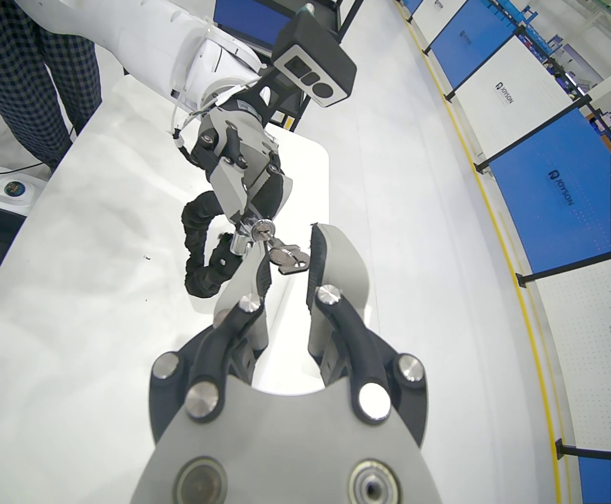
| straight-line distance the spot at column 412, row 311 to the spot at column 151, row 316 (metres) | 1.47 |
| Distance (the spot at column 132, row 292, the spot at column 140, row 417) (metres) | 0.20 |
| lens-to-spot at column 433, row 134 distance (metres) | 2.43 |
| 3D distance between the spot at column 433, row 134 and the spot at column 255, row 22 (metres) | 2.04 |
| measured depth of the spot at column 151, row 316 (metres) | 0.39 |
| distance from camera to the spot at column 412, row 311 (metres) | 1.44 |
